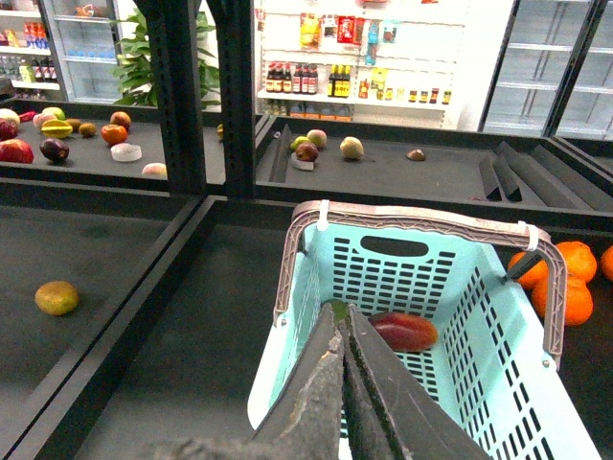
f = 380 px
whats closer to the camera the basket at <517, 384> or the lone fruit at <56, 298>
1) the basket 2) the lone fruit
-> 1)
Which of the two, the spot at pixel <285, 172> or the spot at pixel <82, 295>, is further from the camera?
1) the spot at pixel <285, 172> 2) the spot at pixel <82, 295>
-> 1)
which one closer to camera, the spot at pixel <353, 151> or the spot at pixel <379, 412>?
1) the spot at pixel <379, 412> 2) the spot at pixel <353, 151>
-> 1)
